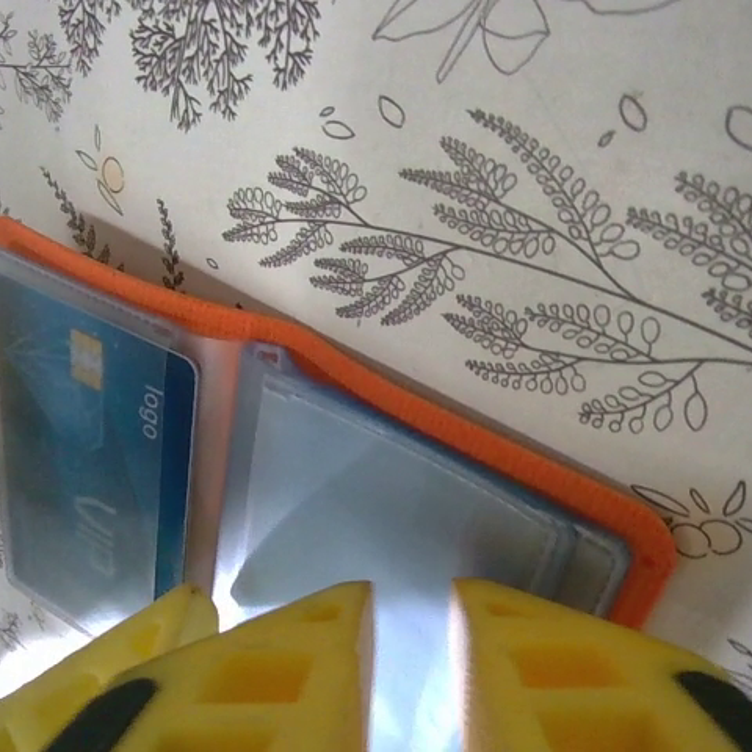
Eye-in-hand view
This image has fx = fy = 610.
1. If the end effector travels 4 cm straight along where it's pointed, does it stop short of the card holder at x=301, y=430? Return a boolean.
false
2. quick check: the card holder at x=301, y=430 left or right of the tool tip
left
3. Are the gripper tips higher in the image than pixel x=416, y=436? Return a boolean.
false
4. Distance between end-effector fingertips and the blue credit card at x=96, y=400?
approximately 7.6 cm
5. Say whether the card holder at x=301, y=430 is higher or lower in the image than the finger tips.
higher
